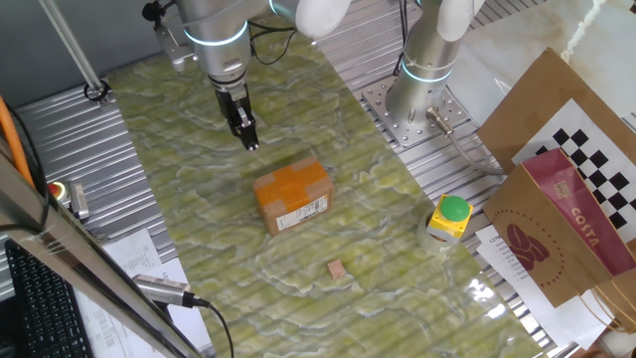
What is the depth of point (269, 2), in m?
0.691
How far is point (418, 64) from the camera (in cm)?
108.0
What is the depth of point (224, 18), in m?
0.680
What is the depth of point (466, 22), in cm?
97.6
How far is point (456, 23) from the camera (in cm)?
95.6
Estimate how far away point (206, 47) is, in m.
0.734
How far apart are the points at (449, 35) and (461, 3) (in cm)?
8.9
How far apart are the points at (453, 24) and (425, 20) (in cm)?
6.4
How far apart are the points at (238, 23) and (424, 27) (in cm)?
47.1
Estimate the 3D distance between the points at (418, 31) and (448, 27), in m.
0.082
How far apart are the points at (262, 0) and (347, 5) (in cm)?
12.7
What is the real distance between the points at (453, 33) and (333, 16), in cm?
41.5
